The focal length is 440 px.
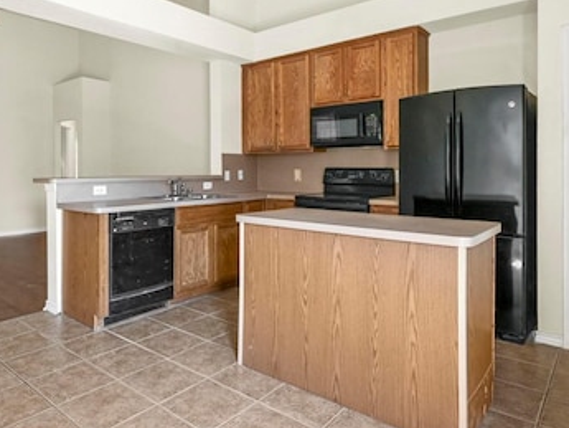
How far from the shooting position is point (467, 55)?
4.10m

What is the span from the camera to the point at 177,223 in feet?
12.4

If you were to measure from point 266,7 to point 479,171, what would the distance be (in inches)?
128

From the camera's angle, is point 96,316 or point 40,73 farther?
point 40,73

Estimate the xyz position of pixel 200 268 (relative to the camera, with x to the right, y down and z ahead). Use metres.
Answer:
(-0.79, 0.49, 4.04)

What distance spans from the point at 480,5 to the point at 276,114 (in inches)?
84.7

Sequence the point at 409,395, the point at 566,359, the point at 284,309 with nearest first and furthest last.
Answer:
the point at 409,395
the point at 284,309
the point at 566,359

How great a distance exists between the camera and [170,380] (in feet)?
8.31

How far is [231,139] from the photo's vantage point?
510 centimetres

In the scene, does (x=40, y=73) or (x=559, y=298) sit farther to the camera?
(x=40, y=73)

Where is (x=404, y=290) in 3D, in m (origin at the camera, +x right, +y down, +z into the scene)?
(0.52, 0.33, 2.10)

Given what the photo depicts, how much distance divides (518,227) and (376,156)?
5.44ft

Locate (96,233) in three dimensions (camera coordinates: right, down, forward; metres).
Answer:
(-1.42, 0.14, 3.19)

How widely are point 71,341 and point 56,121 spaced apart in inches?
241

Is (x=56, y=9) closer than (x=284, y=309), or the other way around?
(x=284, y=309)

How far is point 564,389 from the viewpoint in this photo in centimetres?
272

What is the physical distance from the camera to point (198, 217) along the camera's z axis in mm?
3996

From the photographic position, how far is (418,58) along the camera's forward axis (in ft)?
13.2

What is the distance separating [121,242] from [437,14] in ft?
10.6

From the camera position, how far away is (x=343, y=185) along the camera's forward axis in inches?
187

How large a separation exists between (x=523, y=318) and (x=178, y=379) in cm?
236

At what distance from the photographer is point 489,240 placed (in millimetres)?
2319

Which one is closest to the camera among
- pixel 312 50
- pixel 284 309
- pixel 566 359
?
pixel 284 309
